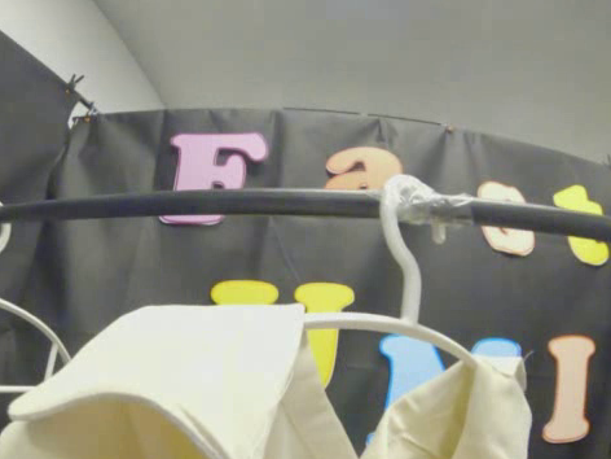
Give me the depth of the black rail @ (341,206).
1. 132 mm 2. 254 mm
Answer: 2
From the camera's point of view, which is nearer: the surface at (326,266) or the cream garment @ (161,405)?
1. the cream garment @ (161,405) 2. the surface at (326,266)
Answer: 1
checking depth order, the surface at (290,288) or the surface at (268,60) nearer the camera?
1. the surface at (268,60) 2. the surface at (290,288)
Answer: 2
How far off is the surface at (378,283) from whoever took this picture?
1. 471 mm 2. 858 mm
Answer: 2
